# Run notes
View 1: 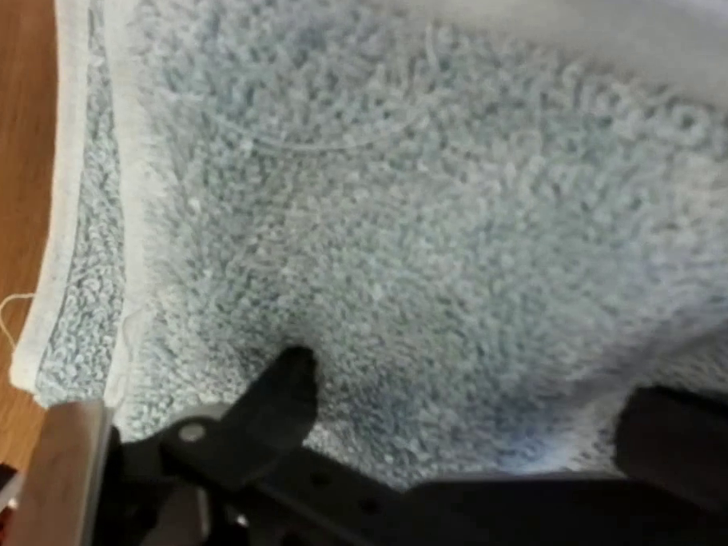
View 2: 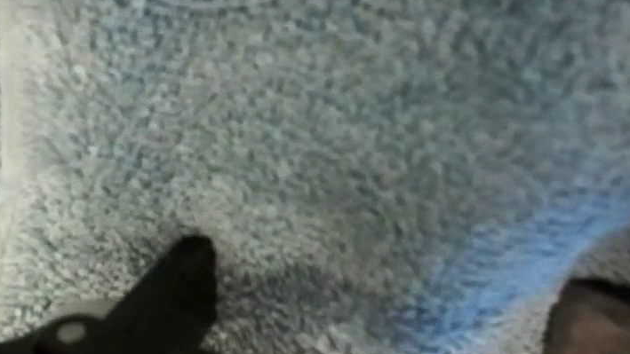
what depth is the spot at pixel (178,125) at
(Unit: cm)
13.1 cm.
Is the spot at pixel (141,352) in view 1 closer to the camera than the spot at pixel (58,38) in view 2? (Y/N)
N.
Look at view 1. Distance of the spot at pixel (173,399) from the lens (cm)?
15.6 cm.
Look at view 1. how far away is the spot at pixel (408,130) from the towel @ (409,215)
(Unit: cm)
1.7 cm.
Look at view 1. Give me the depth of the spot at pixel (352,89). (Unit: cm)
11.4 cm.
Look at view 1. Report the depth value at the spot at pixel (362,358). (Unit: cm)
13.8 cm.
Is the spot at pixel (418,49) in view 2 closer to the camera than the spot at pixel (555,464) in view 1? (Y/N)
Y.
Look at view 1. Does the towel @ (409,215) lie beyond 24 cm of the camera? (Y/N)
N.
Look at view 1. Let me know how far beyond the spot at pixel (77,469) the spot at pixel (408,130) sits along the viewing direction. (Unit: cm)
2.3 cm.
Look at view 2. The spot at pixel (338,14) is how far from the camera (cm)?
11.6 cm.
